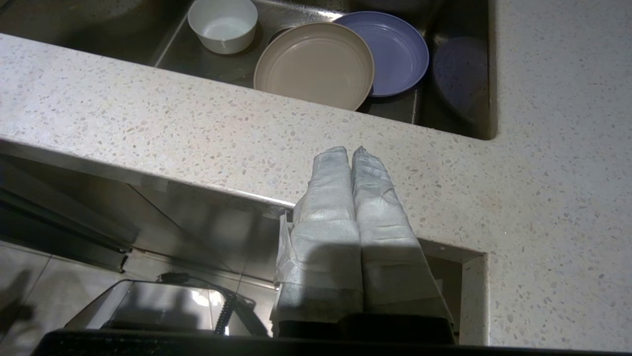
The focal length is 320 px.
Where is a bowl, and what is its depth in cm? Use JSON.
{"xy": [223, 24], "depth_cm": 54.5}
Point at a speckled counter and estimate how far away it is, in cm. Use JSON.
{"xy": [197, 129], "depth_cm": 25.4}
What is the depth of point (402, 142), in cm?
25.8
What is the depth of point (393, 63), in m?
0.548
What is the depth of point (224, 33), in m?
0.543
